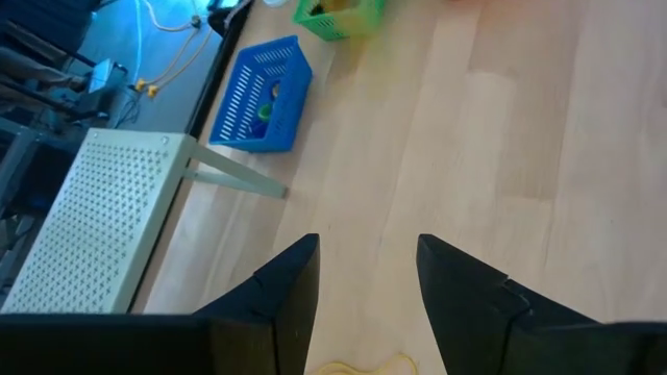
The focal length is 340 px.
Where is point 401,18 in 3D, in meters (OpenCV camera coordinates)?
(0.083, -0.220, 0.427)

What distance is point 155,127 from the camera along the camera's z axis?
8.196 ft

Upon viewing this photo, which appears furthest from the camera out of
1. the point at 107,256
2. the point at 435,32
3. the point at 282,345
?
the point at 435,32

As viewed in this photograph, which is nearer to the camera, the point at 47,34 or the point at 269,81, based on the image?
the point at 269,81

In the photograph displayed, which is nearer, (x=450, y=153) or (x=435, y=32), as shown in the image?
(x=450, y=153)

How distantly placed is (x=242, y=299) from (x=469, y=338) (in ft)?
0.16

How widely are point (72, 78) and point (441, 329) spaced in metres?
4.16

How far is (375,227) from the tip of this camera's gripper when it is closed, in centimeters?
24.3

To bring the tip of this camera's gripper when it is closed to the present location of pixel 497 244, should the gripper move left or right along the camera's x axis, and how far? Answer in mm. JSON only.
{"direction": "right", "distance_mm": 126}

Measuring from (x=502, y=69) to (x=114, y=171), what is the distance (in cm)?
42.1

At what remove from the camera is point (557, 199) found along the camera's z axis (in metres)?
0.27

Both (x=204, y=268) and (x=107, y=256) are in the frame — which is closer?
(x=107, y=256)

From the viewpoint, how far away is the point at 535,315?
0.193 ft

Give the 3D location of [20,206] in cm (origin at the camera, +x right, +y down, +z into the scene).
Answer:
(-217.3, 11.0, 229.4)

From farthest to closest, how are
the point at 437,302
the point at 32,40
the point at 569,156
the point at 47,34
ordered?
the point at 47,34
the point at 32,40
the point at 569,156
the point at 437,302

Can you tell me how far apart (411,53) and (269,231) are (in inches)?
10.92

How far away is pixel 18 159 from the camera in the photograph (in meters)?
2.29

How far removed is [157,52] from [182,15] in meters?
0.39

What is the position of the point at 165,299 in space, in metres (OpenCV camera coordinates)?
(-0.248, 0.157, 0.484)

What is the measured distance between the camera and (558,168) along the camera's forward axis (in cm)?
28.0

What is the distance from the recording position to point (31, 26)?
3252 mm

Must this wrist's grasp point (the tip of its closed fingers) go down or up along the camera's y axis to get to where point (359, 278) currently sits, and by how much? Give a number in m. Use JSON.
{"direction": "down", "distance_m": 0.070}

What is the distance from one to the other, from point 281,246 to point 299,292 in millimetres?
341

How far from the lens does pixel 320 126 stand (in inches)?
17.27

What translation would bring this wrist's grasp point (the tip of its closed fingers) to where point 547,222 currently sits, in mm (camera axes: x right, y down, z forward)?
(161, 7, 161)

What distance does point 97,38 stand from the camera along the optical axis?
3.78 metres

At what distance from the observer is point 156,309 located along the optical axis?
0.49 metres
